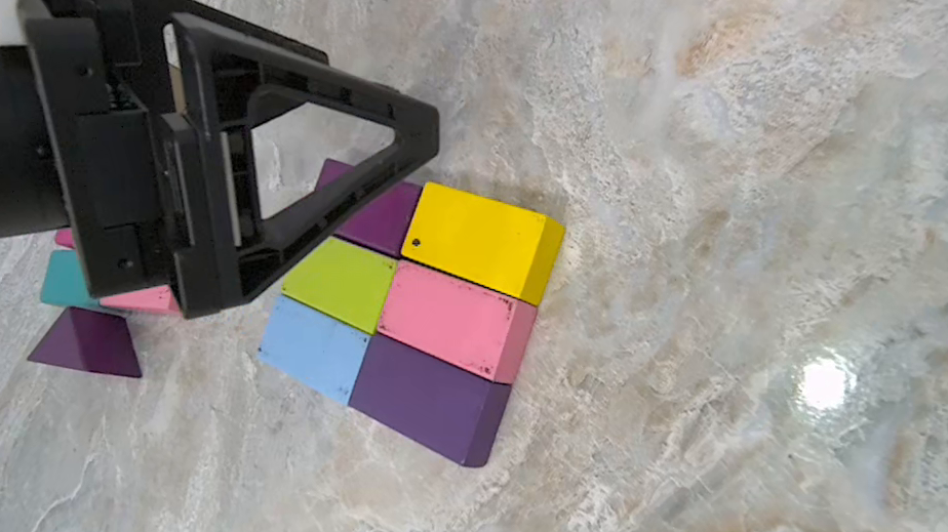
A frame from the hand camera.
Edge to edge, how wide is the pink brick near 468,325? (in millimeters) ~28 mm
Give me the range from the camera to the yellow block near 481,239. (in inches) ~10.3 in
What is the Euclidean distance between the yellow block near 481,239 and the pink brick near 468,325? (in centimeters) ~3.1 cm
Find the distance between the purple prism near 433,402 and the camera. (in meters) ~0.256 m
